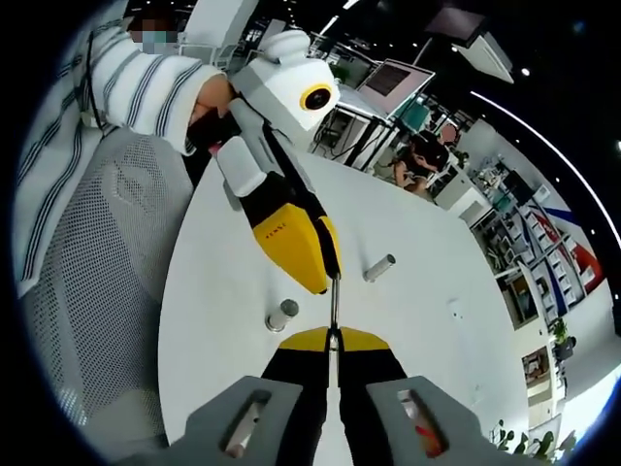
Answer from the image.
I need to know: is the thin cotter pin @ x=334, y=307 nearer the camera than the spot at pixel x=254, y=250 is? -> yes
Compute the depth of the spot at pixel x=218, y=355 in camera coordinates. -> 181 mm
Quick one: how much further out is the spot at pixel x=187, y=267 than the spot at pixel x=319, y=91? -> 100 mm
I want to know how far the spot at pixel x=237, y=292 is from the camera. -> 240 mm
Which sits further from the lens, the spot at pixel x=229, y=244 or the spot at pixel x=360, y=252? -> the spot at pixel x=360, y=252
